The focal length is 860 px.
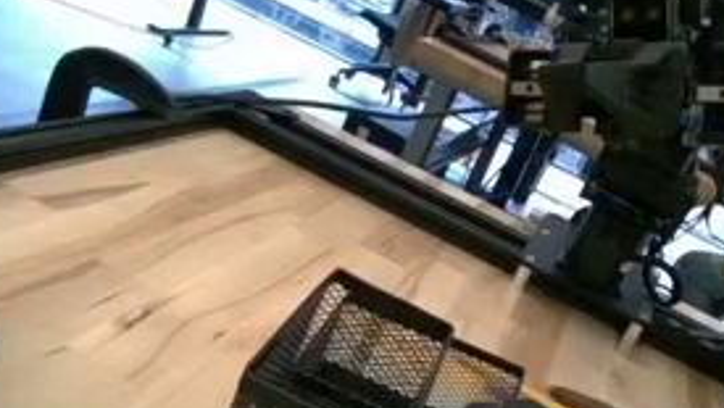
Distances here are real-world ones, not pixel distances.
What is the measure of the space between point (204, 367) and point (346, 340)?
0.131m

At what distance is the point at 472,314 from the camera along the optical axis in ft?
2.061

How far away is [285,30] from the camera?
451.4cm

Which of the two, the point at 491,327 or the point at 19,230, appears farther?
the point at 491,327

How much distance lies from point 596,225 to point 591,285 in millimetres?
53

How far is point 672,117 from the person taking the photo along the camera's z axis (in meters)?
0.539

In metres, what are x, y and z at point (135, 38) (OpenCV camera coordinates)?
(-1.067, -0.778, 4.261)

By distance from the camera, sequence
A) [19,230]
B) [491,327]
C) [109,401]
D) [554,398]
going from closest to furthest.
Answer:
[109,401] < [19,230] < [554,398] < [491,327]

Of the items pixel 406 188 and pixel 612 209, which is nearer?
pixel 612 209

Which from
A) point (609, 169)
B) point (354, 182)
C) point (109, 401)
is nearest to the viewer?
point (109, 401)

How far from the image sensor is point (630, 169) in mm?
693

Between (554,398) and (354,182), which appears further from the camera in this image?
(354,182)

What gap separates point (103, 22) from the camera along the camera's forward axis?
171.29 inches

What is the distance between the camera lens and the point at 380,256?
666mm

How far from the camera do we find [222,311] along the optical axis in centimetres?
49.3

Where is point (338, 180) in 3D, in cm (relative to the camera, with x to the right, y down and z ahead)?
(-2.0, -2.0, 79.8)

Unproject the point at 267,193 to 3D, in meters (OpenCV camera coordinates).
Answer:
(-0.075, -0.007, 0.700)

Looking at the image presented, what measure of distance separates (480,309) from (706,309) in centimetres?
28.6

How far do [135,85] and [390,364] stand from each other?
1.508ft

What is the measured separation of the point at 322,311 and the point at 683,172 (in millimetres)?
445

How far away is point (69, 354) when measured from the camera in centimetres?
40.2

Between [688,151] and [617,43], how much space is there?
0.124 m

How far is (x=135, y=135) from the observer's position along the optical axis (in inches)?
26.92
